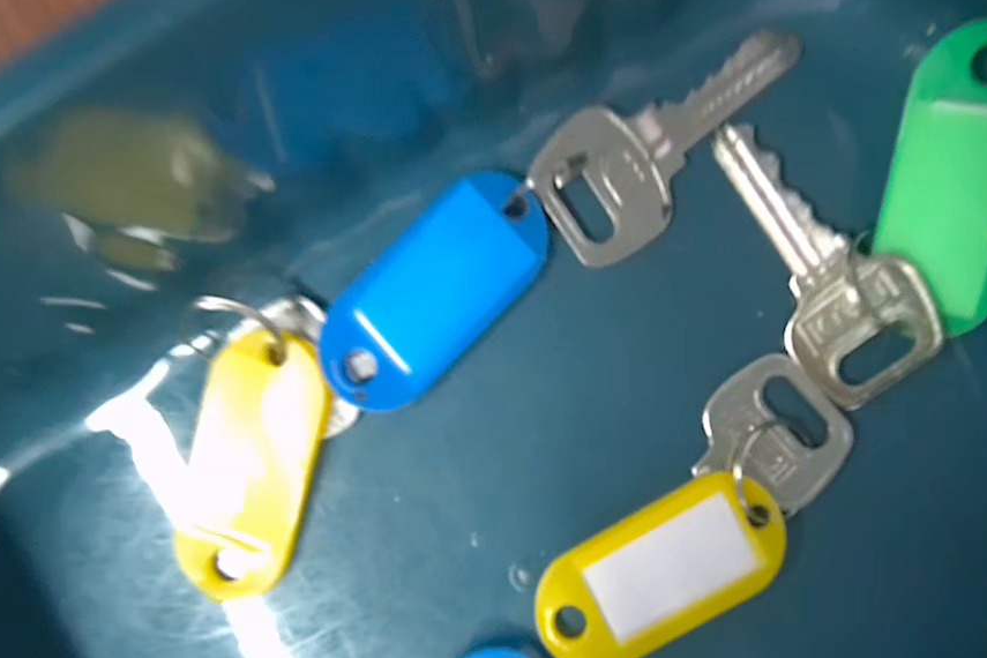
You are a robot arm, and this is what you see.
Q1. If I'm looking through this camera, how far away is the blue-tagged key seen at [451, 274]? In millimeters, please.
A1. Somewhere near 141 millimeters.

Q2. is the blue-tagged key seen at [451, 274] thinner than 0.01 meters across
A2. no

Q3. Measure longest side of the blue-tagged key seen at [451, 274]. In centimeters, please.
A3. I'd guess 4.9 centimeters.

